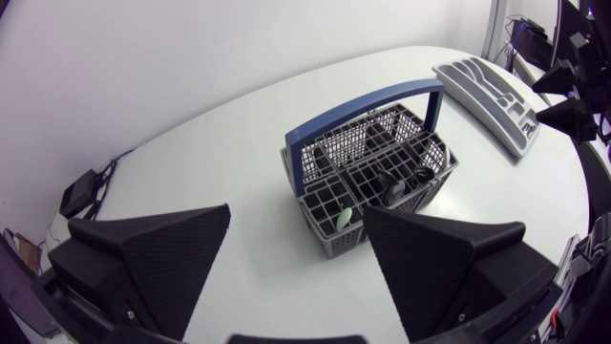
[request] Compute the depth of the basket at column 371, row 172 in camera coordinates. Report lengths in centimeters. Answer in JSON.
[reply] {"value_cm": 26.1}
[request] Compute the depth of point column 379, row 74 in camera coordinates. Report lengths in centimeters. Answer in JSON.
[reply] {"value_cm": 59.6}
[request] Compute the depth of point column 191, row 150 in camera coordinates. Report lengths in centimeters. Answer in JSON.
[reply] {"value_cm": 52.4}
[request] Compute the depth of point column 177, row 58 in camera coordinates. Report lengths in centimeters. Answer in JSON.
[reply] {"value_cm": 48.1}
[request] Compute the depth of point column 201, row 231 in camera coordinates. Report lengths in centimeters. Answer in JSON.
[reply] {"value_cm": 7.7}
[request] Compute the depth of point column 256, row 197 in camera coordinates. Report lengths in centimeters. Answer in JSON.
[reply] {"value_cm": 40.3}
